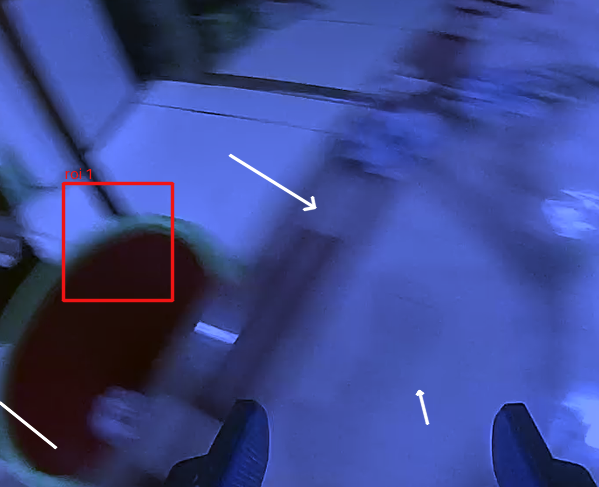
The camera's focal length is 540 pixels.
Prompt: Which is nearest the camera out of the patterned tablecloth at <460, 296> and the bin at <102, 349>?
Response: The patterned tablecloth.

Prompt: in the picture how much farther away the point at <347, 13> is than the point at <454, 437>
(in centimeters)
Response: 167.4 centimetres.

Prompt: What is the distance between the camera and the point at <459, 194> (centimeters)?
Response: 31.5 centimetres.

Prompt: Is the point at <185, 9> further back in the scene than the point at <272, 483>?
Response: Yes.

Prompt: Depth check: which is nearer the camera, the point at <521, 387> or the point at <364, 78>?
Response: The point at <521, 387>.

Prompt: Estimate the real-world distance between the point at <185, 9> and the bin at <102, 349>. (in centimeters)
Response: 145.0 centimetres.

